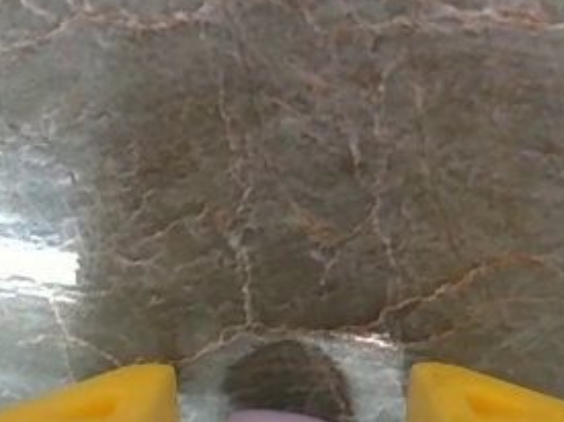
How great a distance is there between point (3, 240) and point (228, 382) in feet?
0.106

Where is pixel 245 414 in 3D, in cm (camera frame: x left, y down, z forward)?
(0.5, 2.5, 10.3)

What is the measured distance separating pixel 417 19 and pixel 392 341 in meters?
0.039

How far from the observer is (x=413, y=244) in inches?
3.66

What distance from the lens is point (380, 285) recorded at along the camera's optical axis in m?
0.096

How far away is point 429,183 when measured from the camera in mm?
89

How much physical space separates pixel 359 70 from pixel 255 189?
0.060 feet

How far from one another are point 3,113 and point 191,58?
0.023 m

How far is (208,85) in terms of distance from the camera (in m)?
0.086

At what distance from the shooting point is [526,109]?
0.085 meters

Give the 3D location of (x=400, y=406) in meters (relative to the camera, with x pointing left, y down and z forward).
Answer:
(-0.015, 0.024, 0.103)

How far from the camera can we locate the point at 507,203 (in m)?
0.090

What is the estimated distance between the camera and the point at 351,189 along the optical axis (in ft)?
0.297

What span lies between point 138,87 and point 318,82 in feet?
0.065

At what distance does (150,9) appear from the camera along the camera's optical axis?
83 millimetres

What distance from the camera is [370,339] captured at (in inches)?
3.89

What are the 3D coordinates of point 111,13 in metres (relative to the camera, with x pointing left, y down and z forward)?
(0.018, -0.021, 0.084)
